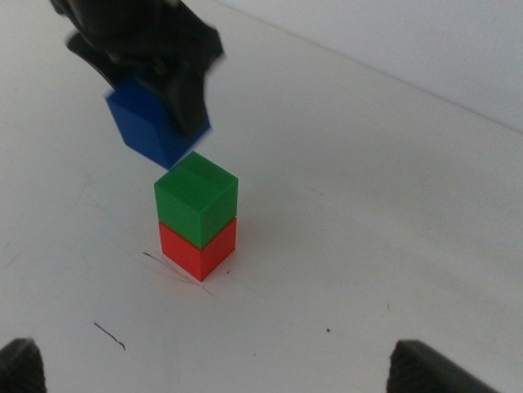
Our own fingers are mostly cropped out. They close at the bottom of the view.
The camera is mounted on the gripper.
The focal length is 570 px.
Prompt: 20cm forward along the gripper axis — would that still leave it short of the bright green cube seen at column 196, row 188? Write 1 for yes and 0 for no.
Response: 1

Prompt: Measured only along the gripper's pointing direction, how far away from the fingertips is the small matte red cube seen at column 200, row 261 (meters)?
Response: 0.357m

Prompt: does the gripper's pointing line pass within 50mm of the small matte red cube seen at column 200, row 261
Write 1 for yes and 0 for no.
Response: 0

